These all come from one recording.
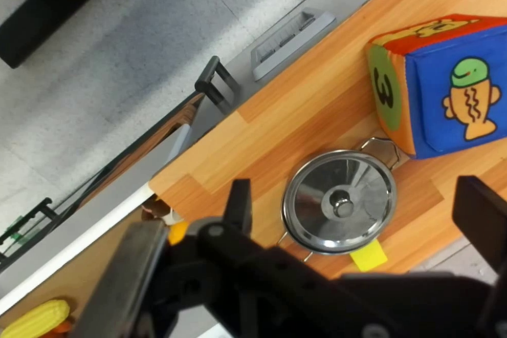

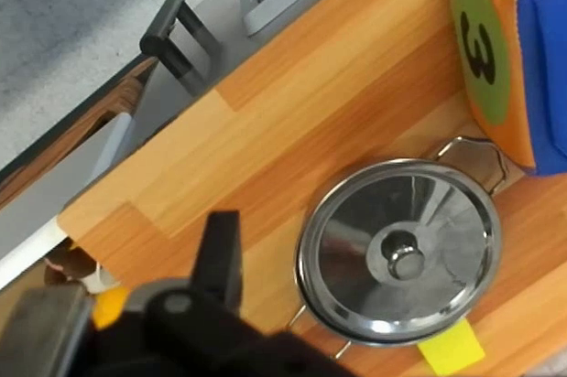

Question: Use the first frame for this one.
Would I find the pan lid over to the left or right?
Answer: right

